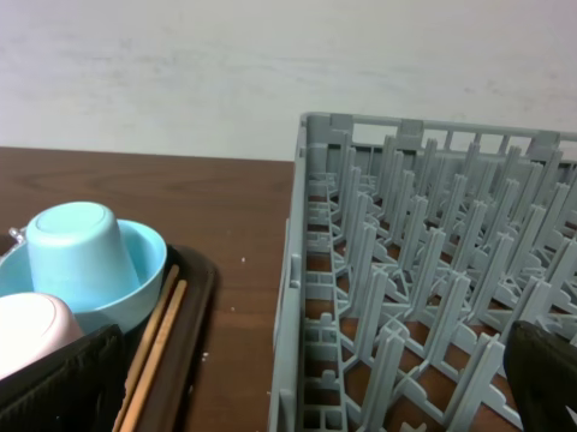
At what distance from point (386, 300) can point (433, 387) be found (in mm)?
87

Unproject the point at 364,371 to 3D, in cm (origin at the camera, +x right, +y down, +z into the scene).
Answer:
(5.4, 11.1, 27.5)

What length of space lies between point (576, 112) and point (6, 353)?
2.391 feet

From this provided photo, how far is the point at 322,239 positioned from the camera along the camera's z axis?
408 mm

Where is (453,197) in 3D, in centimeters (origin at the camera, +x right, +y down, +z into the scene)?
(16.7, -1.9, 38.6)

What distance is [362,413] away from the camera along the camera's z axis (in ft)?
0.783

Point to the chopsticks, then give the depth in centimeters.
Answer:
(154, 348), 28.8 centimeters

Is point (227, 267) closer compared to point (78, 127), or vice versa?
point (227, 267)

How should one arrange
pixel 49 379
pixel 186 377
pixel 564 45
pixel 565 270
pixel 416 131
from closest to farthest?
pixel 49 379 < pixel 186 377 < pixel 565 270 < pixel 416 131 < pixel 564 45

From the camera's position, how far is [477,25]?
51.6 centimetres

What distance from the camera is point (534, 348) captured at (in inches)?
3.20

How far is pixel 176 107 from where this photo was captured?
0.577 meters

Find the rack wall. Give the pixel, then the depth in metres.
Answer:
[467, 240], 0.345 metres

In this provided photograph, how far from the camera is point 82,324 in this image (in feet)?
0.870

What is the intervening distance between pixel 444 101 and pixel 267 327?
43.8 centimetres

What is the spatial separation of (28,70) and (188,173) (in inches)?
10.18

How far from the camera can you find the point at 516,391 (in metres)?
0.089

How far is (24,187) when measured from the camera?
502 millimetres

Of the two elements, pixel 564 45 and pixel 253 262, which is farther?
pixel 564 45
